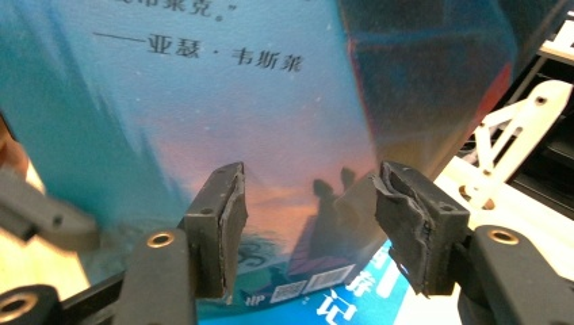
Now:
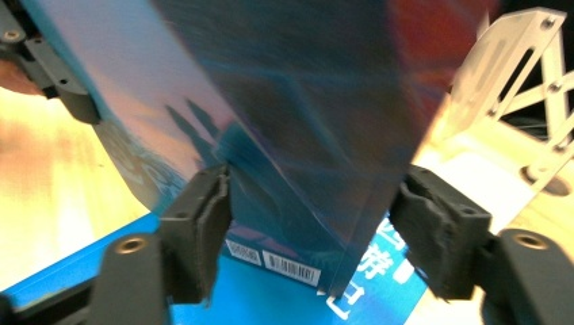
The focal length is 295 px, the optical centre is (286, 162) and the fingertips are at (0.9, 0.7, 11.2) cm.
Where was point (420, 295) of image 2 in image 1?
[399, 307]
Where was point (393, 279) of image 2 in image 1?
[377, 295]
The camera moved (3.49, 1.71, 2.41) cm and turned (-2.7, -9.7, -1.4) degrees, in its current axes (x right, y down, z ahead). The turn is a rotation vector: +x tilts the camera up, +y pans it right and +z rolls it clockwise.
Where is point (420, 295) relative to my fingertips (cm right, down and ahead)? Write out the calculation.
Same point in image 1: (399, 307)
Lens distortion: small
Corrected for the turn = (399, 307) rotated by (2.7, 9.7, 1.4) degrees = (454, 305)
Disparity in x = 454 - 420 = 34 px
Pixels from centre = 454 - 286 = 168 px
Depth = (focal length · move right - pixels from centre · move ahead) / disparity = (295 · 3.49 - 168 · 2.41) / 34 = (1029.55 - 404.88) / 34 = 624.67 / 34 = 18.4 cm
Right of the camera = (x - centre x) · depth / focal length = (420 - 286) · 18.4 / 295 = 8.4 cm
Down from the camera = (y - centre y) · depth / focal length = (295 - 162) · 18.4 / 295 = 8.3 cm
Offset = (right, down, depth) - fingertips = (8.4, 8.3, 18.4) - (0.9, 0.7, 11.2) = (7.5, 7.6, 7.2) cm
Between the fingers? no
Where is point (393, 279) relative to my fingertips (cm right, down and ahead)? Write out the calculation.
Same point in image 1: (377, 295)
Lens distortion: small
Corrected for the turn = (377, 295) rotated by (2.7, 9.7, 1.4) degrees = (429, 290)
Disparity in x = 429 - 393 = 36 px
Pixels from centre = 429 - 286 = 143 px
Depth = (focal length · move right - pixels from centre · move ahead) / disparity = (295 · 3.49 - 143 · 2.41) / 36 = (1029.55 - 344.63) / 36 = 684.92 / 36 = 19.0 cm
Right of the camera = (x - centre x) · depth / focal length = (393 - 286) · 19.0 / 295 = 6.9 cm
Down from the camera = (y - centre y) · depth / focal length = (279 - 162) · 19.0 / 295 = 7.5 cm
Offset = (right, down, depth) - fingertips = (6.9, 7.5, 19.0) - (0.9, 0.7, 11.2) = (6.0, 6.8, 7.8) cm
Between the fingers? no
